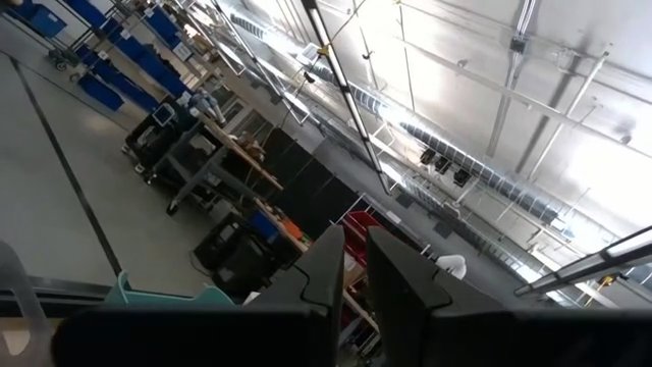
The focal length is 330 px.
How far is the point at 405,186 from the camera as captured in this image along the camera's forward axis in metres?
4.75

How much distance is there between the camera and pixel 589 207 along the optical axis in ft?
10.20

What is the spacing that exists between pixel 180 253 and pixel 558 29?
3326mm

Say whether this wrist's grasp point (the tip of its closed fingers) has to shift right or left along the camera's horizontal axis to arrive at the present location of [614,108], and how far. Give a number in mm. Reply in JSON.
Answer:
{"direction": "right", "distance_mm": 1954}

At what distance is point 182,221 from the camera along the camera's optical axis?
3.58m

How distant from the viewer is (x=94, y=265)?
6.110 feet

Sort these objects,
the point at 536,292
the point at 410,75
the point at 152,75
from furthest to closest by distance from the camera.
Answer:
the point at 152,75
the point at 536,292
the point at 410,75

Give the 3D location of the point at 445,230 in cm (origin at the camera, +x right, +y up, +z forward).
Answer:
(166.7, -62.6, 466.7)

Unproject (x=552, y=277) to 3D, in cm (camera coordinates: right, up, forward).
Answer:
(245.2, -99.4, 356.4)

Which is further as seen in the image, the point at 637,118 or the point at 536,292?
the point at 536,292

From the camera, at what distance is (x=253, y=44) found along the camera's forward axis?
4957 mm

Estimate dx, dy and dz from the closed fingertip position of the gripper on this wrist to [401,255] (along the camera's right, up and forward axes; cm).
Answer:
(0.8, 0.2, -2.8)

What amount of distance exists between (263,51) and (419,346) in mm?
5434

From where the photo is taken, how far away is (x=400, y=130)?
13.539 ft

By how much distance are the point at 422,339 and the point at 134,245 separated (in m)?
2.77

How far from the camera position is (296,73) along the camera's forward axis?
4.93 meters

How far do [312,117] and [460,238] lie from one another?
109.35 inches

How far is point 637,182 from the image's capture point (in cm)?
254.7

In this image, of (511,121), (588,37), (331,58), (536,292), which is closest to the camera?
(588,37)

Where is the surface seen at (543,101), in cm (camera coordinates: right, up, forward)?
(172.3, 68.1, 261.3)

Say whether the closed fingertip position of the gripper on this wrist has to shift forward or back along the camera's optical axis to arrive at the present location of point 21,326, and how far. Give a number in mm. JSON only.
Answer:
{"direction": "forward", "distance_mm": 202}

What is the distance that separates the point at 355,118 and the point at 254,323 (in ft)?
13.54

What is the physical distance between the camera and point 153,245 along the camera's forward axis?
2622 mm

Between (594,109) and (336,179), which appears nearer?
(594,109)

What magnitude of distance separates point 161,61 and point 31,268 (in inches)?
146.05

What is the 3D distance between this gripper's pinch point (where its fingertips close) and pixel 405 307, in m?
0.04
